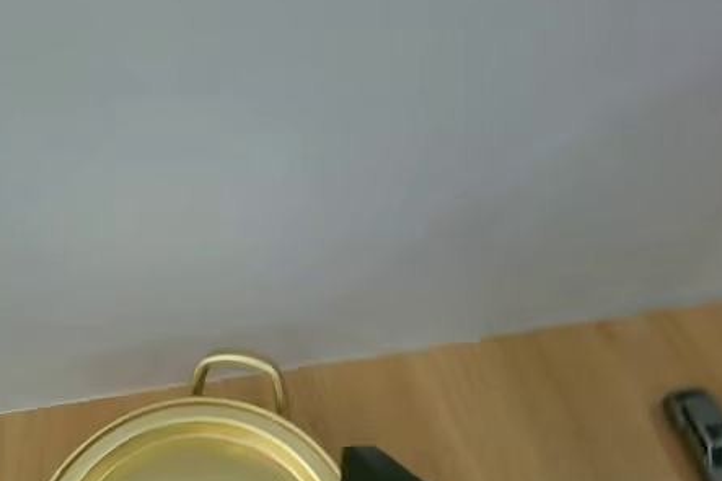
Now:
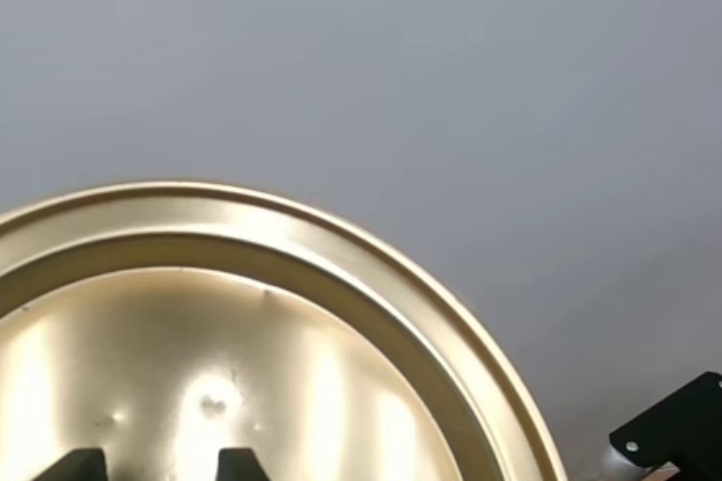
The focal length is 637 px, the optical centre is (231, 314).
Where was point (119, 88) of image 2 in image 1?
out of view
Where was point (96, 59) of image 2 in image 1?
out of view
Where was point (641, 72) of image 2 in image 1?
out of view
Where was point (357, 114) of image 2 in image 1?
out of view
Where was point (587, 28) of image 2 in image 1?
out of view
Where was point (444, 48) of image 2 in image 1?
out of view
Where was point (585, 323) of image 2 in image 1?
out of view
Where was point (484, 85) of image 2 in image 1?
out of view
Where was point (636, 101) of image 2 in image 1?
out of view
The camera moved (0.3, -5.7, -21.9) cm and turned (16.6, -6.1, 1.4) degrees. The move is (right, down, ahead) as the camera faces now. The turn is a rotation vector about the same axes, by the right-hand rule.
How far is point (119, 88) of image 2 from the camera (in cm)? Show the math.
Match in image 1: out of view, so can't triangulate
Depth ≈ 32.6 cm
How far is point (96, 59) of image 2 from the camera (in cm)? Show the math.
Match in image 1: out of view, so can't triangulate
Depth ≈ 31.5 cm
